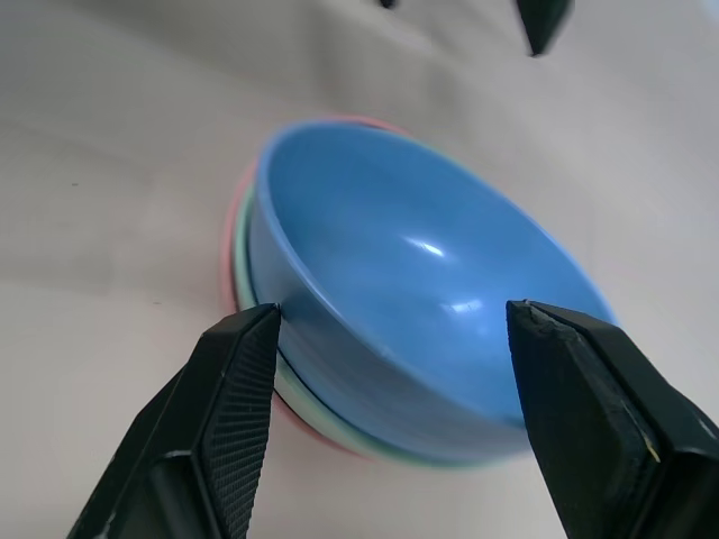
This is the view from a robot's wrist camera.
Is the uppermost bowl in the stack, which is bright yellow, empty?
The uppermost bowl does appear empty, but it is blue rather than yellow.
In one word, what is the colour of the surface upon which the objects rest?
White
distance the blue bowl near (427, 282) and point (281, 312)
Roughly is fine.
Roughly 10 cm.
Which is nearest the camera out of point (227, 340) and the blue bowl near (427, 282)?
The nearer one is point (227, 340).
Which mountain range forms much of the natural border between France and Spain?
The Pyrenees
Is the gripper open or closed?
The gripper is open, with its two jaws held well apart.
